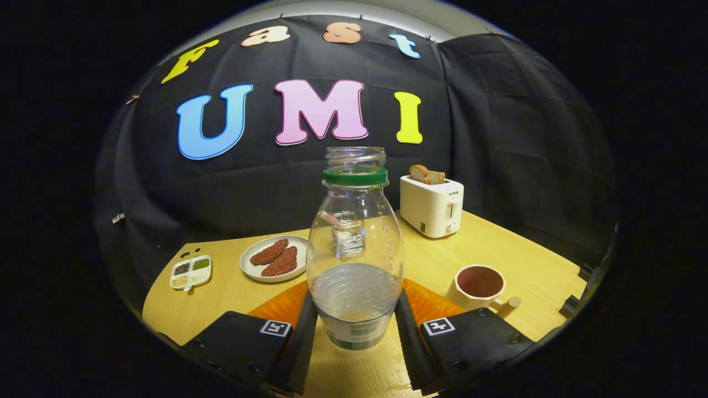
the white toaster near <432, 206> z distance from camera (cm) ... 45
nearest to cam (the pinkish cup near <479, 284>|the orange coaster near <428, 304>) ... orange coaster
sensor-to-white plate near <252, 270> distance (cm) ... 36
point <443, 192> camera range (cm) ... 42
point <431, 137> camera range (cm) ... 85
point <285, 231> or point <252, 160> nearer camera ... point <252, 160>
